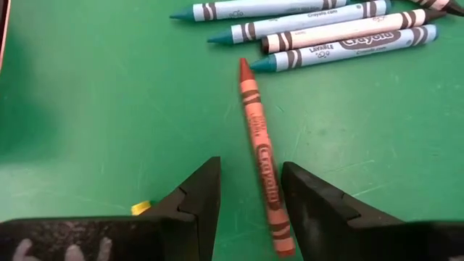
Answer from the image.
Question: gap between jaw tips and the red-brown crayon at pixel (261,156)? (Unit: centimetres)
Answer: 0.8 cm

